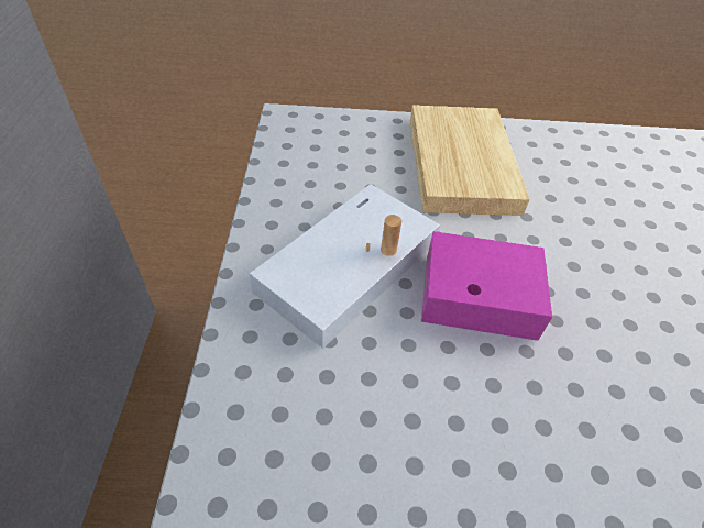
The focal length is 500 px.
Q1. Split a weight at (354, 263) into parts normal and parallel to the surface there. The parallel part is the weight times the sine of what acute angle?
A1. 0°.

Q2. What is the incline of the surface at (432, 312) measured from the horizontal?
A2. 90°.

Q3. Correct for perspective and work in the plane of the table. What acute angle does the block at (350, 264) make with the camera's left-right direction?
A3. 49°.

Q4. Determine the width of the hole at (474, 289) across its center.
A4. 16 mm.

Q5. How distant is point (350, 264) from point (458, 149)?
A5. 290 mm.

